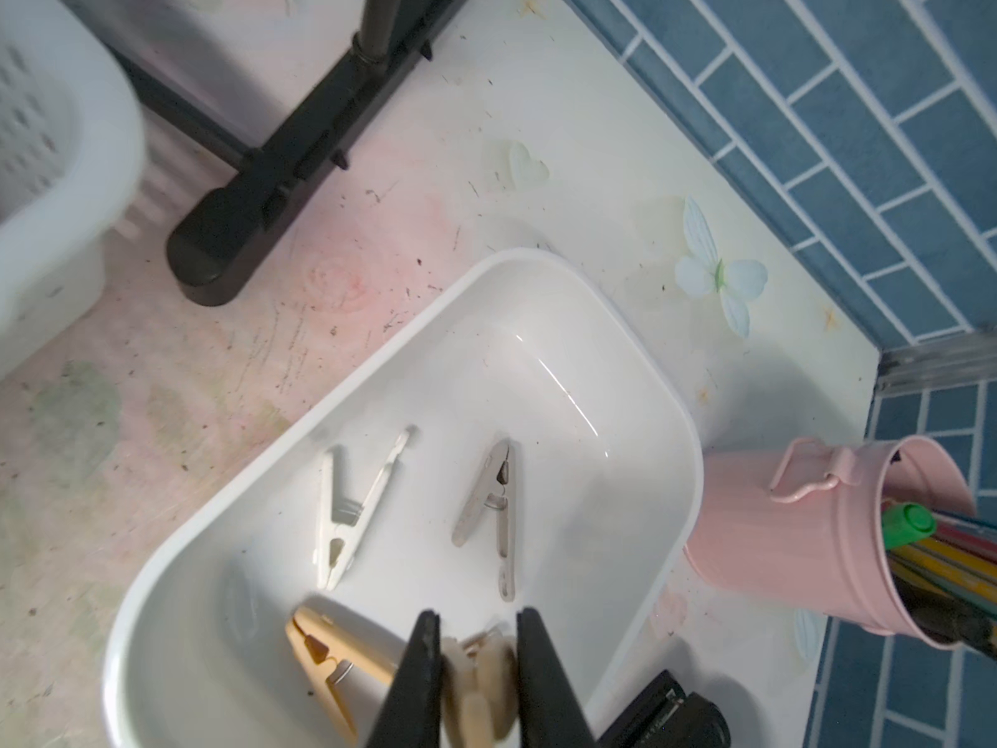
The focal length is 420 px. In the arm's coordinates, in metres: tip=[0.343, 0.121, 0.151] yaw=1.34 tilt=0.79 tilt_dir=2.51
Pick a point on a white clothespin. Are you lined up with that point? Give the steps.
White clothespin: pixel (347, 530)
Where the gripper would land if lowered vertically: (472, 627)
Offset right in the picture ≈ -0.015 m
Offset up in the picture ≈ 0.013 m
Picture right, in the arm's axes = (cos(yaw), sin(yaw)) = (cos(1.34), sin(1.34)) = (0.229, 0.973)
Picture up, in the arm's axes = (-sin(yaw), cos(yaw)) = (-0.973, 0.229)
Move = offset right * picture right + offset up * picture up = -0.015 * (0.229, 0.973) + 0.013 * (-0.973, 0.229) = (-0.016, -0.012) m
New position = tip + move = (0.343, 0.121) + (-0.016, -0.012) = (0.327, 0.109) m
Distance to move = sqrt((-0.016)^2 + (-0.012)^2) = 0.02000 m
Lined up (within 0.02 m)? 0.02000 >= 0.02, so no
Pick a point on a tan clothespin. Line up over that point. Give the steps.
Tan clothespin: pixel (480, 686)
Where the gripper would land if lowered vertically: (472, 627)
Offset right in the picture ≈ -0.004 m
Offset up in the picture ≈ -0.006 m
Picture right, in the arm's axes = (cos(yaw), sin(yaw)) = (cos(1.34), sin(1.34)) = (0.229, 0.973)
Picture up, in the arm's axes = (-sin(yaw), cos(yaw)) = (-0.973, 0.229)
Move = offset right * picture right + offset up * picture up = -0.004 * (0.229, 0.973) + (-0.006) * (-0.973, 0.229) = (0.005, -0.005) m
New position = tip + move = (0.343, 0.121) + (0.005, -0.005) = (0.348, 0.116) m
Distance to move = sqrt(0.005^2 + (-0.005)^2) = 0.007 m
Lined up to begin with (within 0.02 m)? 0.007 < 0.02, so yes
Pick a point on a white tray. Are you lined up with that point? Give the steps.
White tray: pixel (513, 291)
Where the gripper would land if lowered vertically: (472, 627)
Offset right in the picture ≈ 0.060 m
Offset up in the picture ≈ 0.130 m
Picture right, in the arm's axes = (cos(yaw), sin(yaw)) = (cos(1.34), sin(1.34)) = (0.229, 0.973)
Picture up, in the arm's axes = (-sin(yaw), cos(yaw)) = (-0.973, 0.229)
Move = offset right * picture right + offset up * picture up = 0.060 * (0.229, 0.973) + 0.130 * (-0.973, 0.229) = (-0.113, 0.088) m
New position = tip + move = (0.343, 0.121) + (-0.113, 0.088) = (0.230, 0.209) m
Distance to move = sqrt((-0.113)^2 + 0.088^2) = 0.143 m
Lined up (within 0.02 m)? 0.143 >= 0.02, so no
